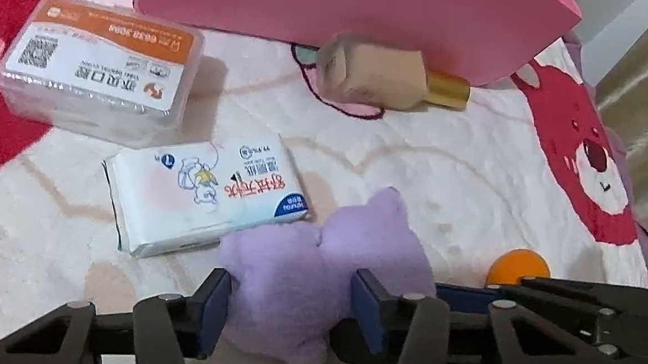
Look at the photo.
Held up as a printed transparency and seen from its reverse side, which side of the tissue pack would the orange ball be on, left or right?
left

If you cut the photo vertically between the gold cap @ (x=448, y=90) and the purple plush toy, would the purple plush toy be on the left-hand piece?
yes

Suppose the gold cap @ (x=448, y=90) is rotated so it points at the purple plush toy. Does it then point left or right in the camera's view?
left

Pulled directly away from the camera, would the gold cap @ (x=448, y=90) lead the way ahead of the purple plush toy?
yes

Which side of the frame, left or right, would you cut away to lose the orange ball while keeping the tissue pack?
right

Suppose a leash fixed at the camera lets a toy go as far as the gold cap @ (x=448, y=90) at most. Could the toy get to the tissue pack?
yes

